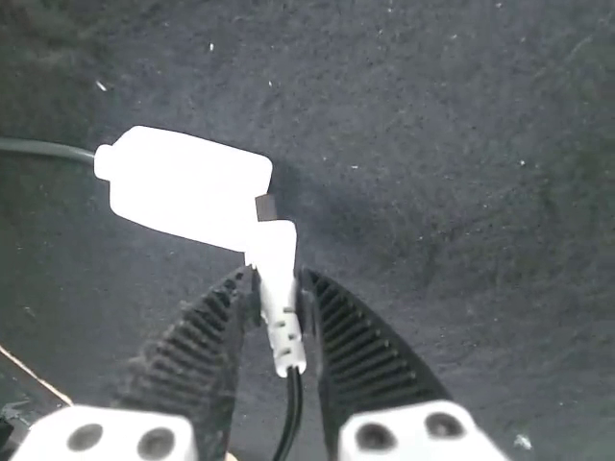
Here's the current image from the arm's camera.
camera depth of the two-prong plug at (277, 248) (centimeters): 12.8
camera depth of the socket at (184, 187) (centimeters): 14.3
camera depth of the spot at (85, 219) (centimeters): 17.0
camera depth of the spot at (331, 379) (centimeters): 9.0
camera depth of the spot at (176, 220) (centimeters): 14.8
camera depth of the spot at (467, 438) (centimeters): 7.4
